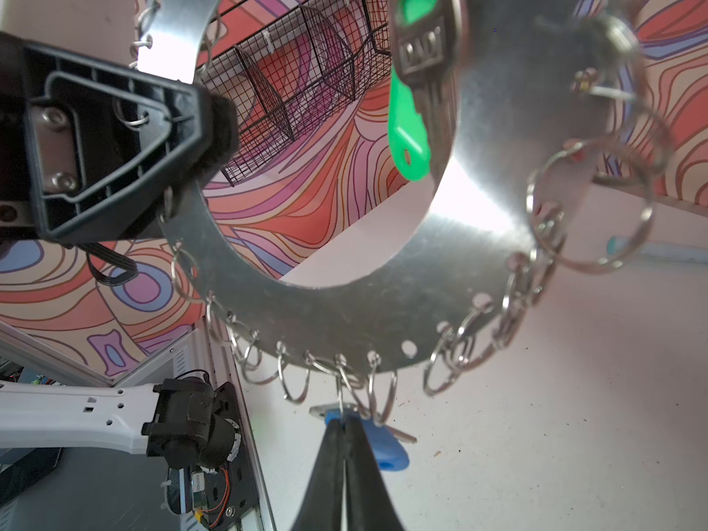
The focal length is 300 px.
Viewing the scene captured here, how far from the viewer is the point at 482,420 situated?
0.373m

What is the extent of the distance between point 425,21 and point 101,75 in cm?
10.5

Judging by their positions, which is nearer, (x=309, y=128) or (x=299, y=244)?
(x=309, y=128)

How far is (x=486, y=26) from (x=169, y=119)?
88mm

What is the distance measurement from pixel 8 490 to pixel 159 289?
17.33 inches

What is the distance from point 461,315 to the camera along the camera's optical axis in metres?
0.076

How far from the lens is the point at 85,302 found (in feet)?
1.768

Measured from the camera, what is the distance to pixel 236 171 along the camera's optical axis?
0.577 meters

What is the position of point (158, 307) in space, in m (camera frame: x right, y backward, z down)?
(-0.419, -0.613, 0.084)

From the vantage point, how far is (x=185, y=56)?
93 mm

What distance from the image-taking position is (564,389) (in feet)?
1.202

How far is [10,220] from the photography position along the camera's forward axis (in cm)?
10.9

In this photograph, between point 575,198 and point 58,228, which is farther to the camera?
point 58,228

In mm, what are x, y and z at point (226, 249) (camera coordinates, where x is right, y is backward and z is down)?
(-45, -102, -5)

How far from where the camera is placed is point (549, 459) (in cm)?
33.1

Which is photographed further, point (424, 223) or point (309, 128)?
point (309, 128)

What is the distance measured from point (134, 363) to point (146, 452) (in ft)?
1.276
